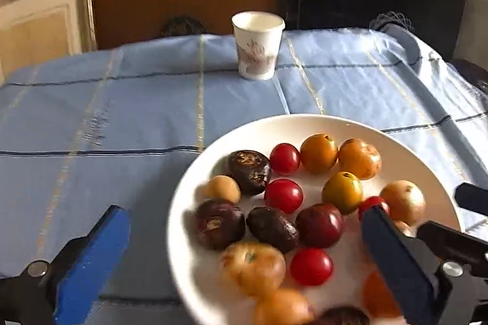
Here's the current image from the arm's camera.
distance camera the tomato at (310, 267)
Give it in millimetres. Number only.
186
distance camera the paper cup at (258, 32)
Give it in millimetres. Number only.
367
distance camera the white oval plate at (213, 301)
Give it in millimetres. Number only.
174
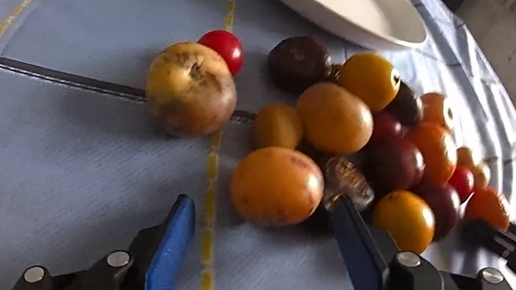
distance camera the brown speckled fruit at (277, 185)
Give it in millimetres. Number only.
119
